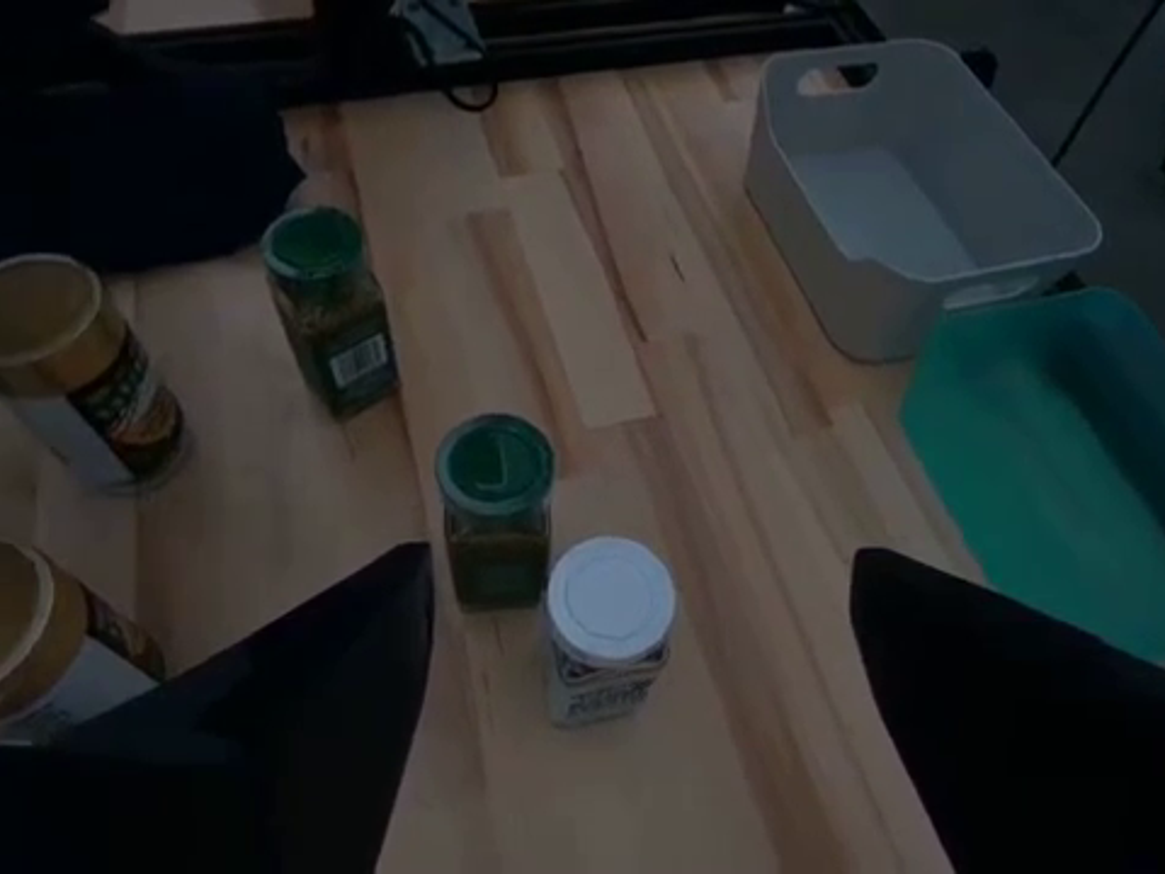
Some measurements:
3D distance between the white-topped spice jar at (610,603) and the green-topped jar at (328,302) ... 18.9 cm
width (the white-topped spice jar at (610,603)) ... 4.1 cm
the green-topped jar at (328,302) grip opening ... 4.5 cm
